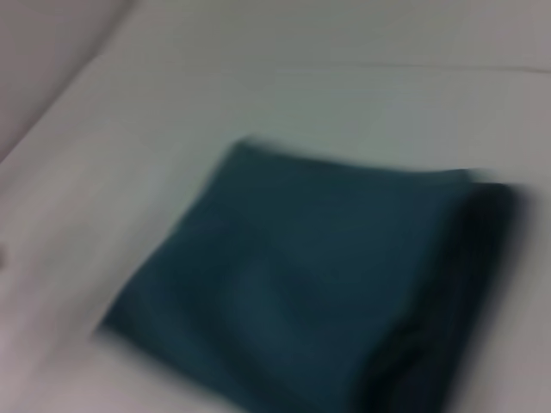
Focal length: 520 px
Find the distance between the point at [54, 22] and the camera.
Roughly 833 millimeters.
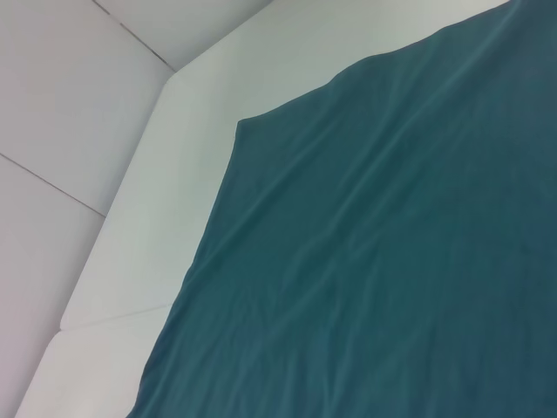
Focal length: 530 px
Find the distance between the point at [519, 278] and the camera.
Roughly 344 millimeters.
